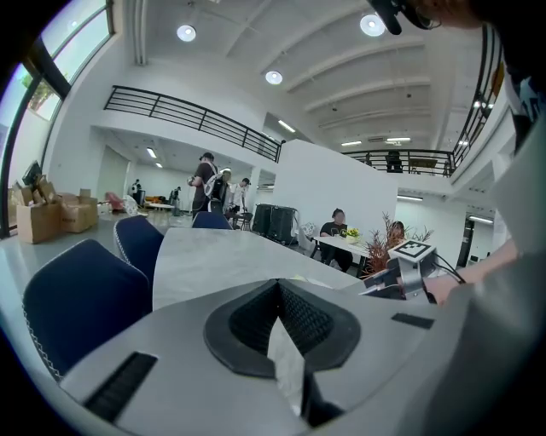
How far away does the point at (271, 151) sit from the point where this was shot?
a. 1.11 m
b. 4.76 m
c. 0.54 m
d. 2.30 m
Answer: b. 4.76 m
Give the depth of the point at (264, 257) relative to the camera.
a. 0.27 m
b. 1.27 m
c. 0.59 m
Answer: c. 0.59 m
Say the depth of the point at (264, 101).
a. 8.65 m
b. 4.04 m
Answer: b. 4.04 m
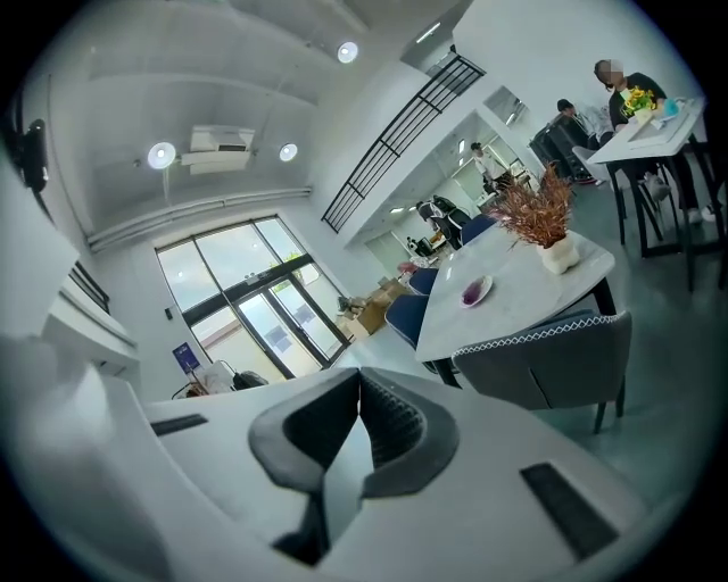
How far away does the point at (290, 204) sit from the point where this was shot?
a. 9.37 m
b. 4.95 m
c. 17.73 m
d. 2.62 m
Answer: b. 4.95 m
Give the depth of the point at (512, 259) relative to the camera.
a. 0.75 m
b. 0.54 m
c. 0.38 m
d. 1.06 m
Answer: b. 0.54 m
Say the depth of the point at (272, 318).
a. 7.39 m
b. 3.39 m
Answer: b. 3.39 m
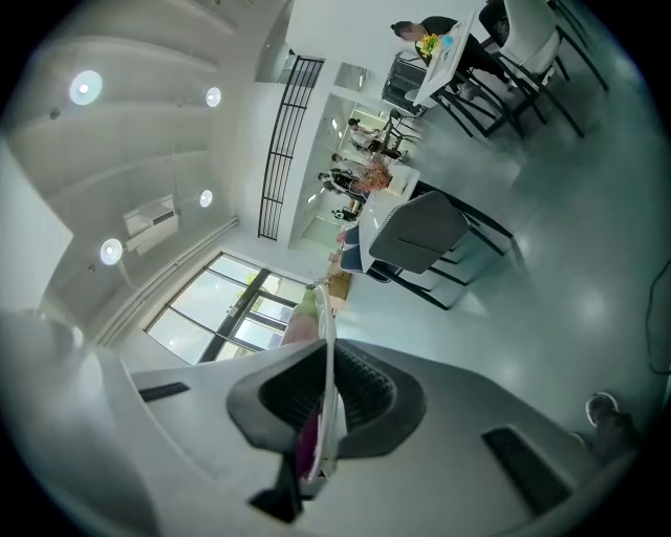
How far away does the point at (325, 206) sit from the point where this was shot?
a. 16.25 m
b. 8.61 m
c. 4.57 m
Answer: b. 8.61 m
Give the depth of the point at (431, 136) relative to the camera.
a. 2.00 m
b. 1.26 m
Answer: a. 2.00 m
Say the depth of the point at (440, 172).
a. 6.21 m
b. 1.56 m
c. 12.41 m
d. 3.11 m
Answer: b. 1.56 m
